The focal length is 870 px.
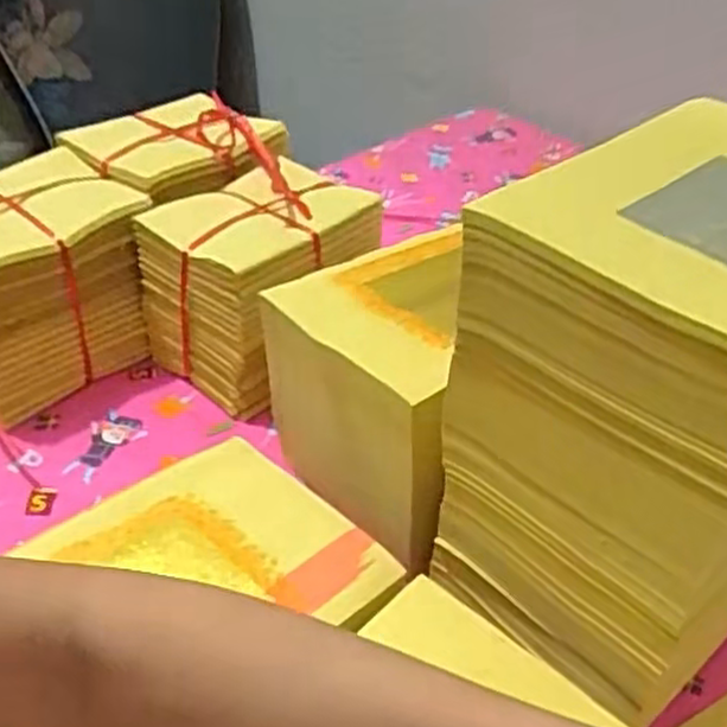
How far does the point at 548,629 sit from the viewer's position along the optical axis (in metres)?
0.47

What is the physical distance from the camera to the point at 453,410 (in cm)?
46.4

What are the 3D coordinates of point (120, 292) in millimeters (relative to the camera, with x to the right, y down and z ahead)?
(-198, -55, 740)

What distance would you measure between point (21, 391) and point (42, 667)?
44.9 centimetres

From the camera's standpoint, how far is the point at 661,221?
0.40 metres

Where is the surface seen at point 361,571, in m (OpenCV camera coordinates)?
(-0.001, 0.122, 0.498)

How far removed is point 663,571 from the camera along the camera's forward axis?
1.293ft

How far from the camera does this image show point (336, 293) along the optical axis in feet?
1.97

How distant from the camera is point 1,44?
1.32 metres

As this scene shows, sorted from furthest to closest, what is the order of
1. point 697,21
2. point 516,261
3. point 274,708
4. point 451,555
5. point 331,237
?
point 697,21 → point 331,237 → point 451,555 → point 516,261 → point 274,708

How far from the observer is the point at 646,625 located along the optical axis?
1.341 ft

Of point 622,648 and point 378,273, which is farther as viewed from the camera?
point 378,273

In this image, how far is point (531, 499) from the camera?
1.462ft

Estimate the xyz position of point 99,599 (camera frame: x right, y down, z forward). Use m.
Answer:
(-0.090, 0.081, 0.295)

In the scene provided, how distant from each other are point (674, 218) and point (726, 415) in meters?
0.11

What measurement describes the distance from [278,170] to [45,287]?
208mm

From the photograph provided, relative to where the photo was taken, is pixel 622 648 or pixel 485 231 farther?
pixel 622 648

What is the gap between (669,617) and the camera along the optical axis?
398mm

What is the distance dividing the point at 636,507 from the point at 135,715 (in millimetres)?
237

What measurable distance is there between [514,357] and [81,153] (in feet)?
1.65

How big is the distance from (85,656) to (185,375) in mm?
473

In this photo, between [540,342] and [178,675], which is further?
[540,342]

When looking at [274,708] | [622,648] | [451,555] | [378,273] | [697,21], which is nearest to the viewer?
[274,708]
